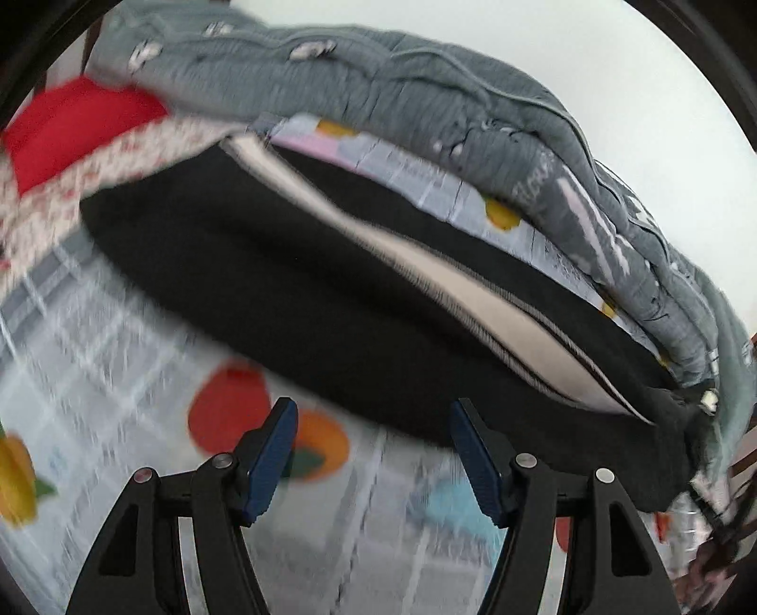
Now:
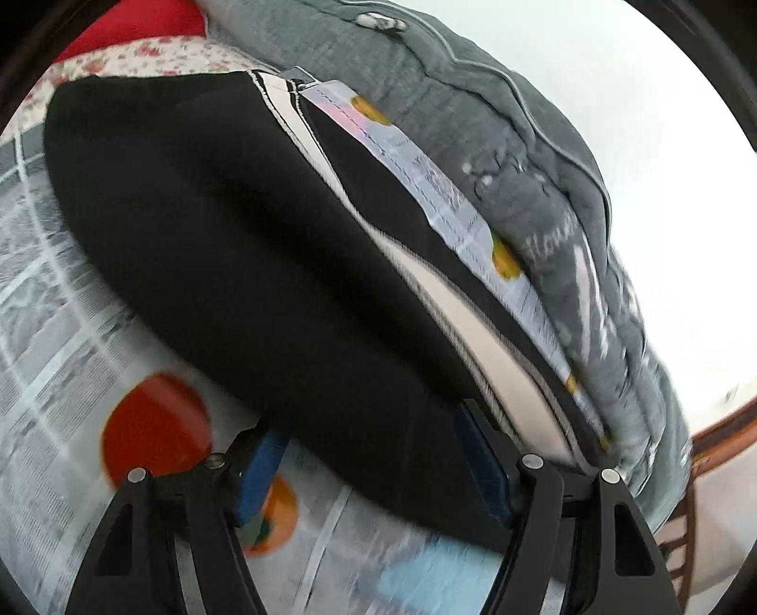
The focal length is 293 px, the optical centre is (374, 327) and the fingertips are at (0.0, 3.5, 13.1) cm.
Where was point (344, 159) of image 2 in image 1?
[323, 183]
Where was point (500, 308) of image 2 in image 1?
[507, 258]
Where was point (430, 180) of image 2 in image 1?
[408, 169]
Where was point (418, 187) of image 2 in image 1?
[397, 179]
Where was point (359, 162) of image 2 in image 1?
[337, 180]
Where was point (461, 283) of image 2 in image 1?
[451, 249]
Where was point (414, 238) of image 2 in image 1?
[406, 225]
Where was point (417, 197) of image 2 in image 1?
[398, 189]
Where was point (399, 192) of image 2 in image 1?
[381, 191]
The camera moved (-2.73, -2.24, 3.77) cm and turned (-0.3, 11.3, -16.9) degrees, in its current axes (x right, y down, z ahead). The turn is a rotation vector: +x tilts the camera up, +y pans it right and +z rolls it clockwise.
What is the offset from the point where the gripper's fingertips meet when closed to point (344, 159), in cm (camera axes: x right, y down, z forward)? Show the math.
Same point in image 1: (323, 183)
Lens distortion: too large to triangulate
Depth ≈ 20.4 cm
Right of the camera ≈ -2.4 cm
Down from the camera ≈ -13.4 cm
Offset = (right, down, depth) - fingertips = (-2.4, -13.4, 20.4) - (0.0, 3.5, 13.1) = (-2.4, -16.9, 7.3) cm
Between the fingers? no
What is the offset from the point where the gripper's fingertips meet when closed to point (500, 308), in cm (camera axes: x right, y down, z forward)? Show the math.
Same point in image 1: (507, 258)
Lens distortion: too large to triangulate
Depth ≈ 29.4 cm
Right of the camera ≈ 13.6 cm
Down from the camera ≈ -2.1 cm
Offset = (right, down, depth) - fingertips = (13.6, -2.1, 29.4) - (0.0, 3.5, 13.1) = (13.6, -5.6, 16.3) cm
Between the fingers? no
